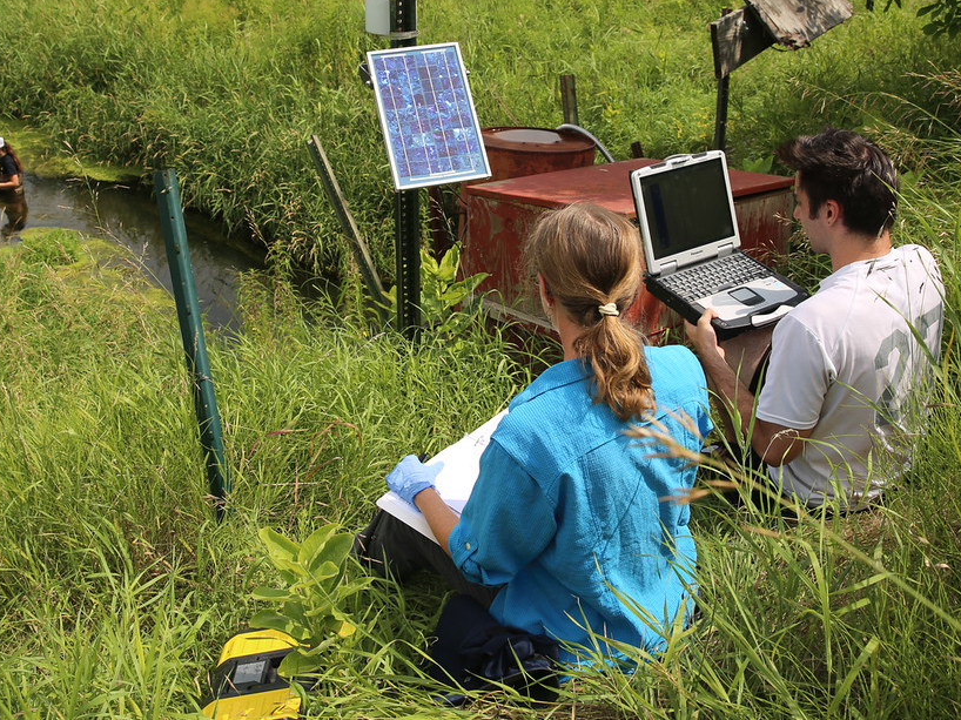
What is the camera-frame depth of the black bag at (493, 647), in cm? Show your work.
Edges: (428, 648), (558, 680)
Physical size across the view ≈ 26.4 cm
Size in pixels = √((558 - 428)² + (680 - 648)²) = 134 px
Focal length ≈ 970 px
Depth = focal length × physical size / size in pixels = 970 × 26.4 / 134 = 191.1 cm
